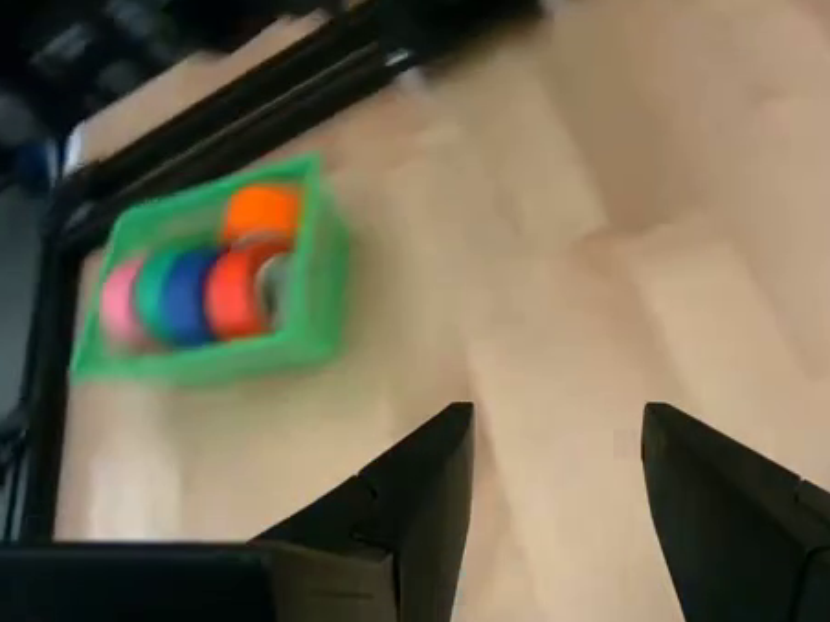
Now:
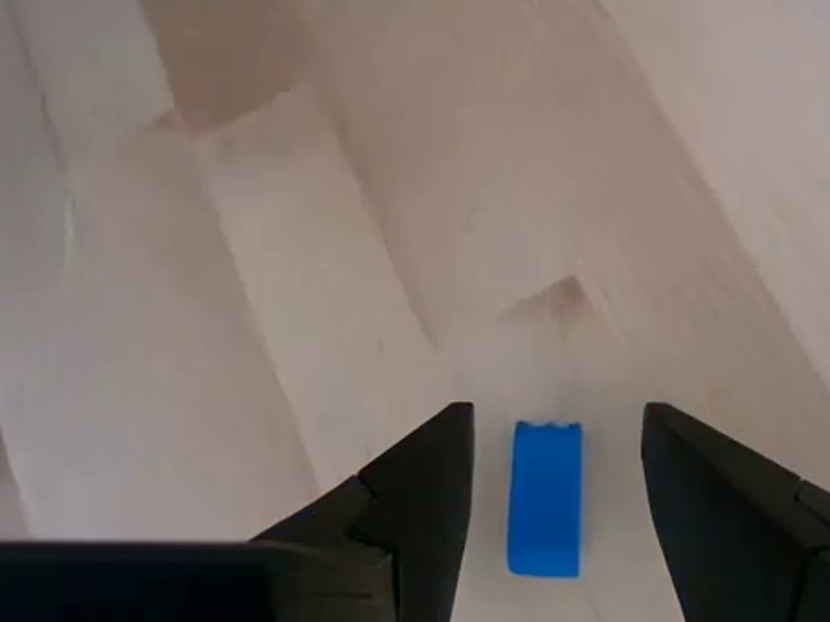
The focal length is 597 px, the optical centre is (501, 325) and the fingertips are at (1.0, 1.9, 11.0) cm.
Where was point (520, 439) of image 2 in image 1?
out of view
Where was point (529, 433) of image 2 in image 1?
out of view
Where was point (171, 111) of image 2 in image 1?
[605, 226]
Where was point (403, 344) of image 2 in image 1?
[795, 383]
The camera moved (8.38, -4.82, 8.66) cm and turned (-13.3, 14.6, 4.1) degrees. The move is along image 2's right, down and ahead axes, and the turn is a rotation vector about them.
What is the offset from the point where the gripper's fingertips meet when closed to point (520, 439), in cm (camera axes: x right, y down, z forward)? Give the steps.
Same point in image 1: out of view, so can't triangulate
Depth ≈ 15.3 cm
Right of the camera = (x - centre x) × depth / focal length = (520 - 501) × 15.3 / 597 = 0.5 cm
Down from the camera = (y - centre y) × depth / focal length = (439 - 325) × 15.3 / 597 = 2.9 cm
Offset = (right, down, depth) - fingertips = (0.5, 2.9, 15.3) - (1.0, 1.9, 11.0) = (-0.5, 1.0, 4.3) cm
Is that point where the fingertips would close? no
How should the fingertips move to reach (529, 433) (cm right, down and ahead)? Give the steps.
Same point in image 1: out of view, so can't triangulate
Depth ≈ 15.3 cm
Right of the camera = (x - centre x) × depth / focal length = (529 - 501) × 15.3 / 597 = 0.7 cm
Down from the camera = (y - centre y) × depth / focal length = (433 - 325) × 15.3 / 597 = 2.8 cm
Offset = (right, down, depth) - fingertips = (0.7, 2.8, 15.3) - (1.0, 1.9, 11.0) = (-0.3, 0.9, 4.3) cm
Is that point where the fingertips would close? no
